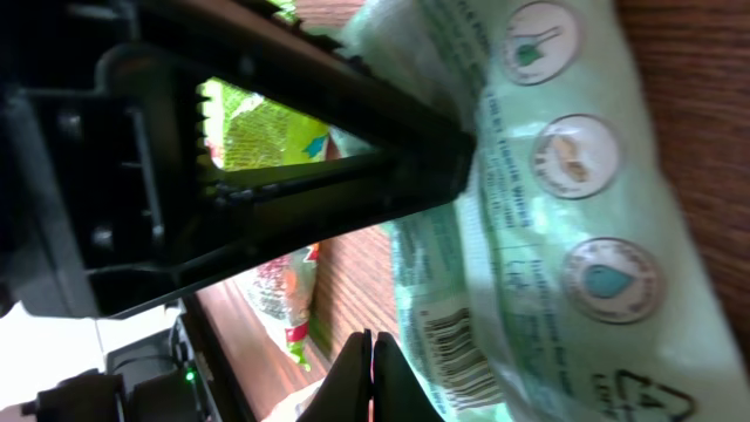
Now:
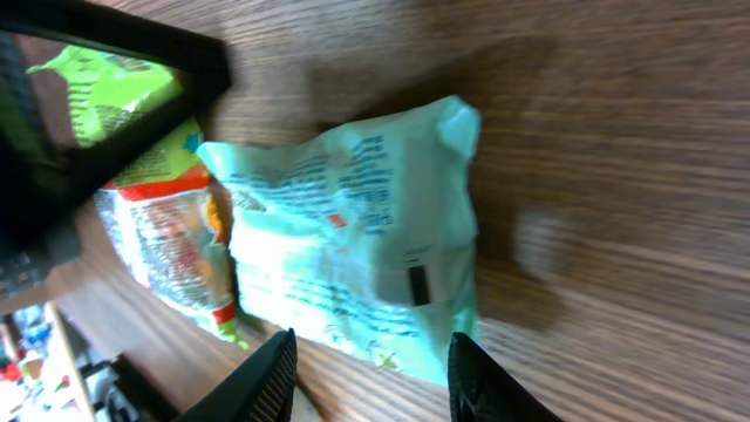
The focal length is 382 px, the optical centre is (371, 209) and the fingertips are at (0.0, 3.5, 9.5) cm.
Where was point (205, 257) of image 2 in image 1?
[293, 272]
